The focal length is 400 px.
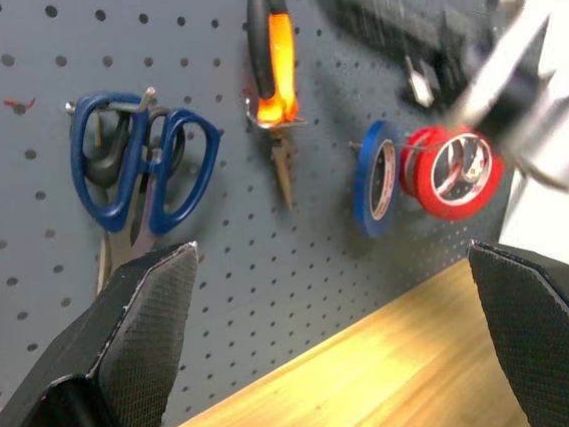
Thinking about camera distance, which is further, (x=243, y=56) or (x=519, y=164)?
(x=243, y=56)

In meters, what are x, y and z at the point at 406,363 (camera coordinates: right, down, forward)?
(0.138, 0.170, 0.438)

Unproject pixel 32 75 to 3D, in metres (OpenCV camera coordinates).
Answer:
(-0.133, -0.073, 0.212)

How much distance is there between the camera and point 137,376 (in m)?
0.069

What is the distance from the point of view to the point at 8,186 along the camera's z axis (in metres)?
0.219

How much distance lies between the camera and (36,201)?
9.00 inches

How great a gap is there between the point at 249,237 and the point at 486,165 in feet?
0.964

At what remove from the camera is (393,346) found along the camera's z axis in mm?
463

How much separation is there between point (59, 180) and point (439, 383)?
40.1cm

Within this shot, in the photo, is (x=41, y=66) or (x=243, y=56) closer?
(x=41, y=66)

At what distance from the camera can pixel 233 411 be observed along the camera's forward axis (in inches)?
14.78

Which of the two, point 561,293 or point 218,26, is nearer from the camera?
point 561,293

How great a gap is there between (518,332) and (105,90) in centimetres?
24.0

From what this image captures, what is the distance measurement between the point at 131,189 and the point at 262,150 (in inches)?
4.65

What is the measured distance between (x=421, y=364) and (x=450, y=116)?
0.312 meters

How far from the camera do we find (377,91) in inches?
15.10

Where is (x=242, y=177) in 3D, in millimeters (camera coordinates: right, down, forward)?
(-33, -28, 314)

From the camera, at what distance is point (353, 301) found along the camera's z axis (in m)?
0.472

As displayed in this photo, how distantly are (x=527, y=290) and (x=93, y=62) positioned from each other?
0.240 meters

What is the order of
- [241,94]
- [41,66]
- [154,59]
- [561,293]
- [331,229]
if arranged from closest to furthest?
1. [561,293]
2. [41,66]
3. [154,59]
4. [241,94]
5. [331,229]

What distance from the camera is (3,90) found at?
20.6cm

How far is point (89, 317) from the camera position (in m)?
0.068

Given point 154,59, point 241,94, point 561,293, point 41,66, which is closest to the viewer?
point 561,293
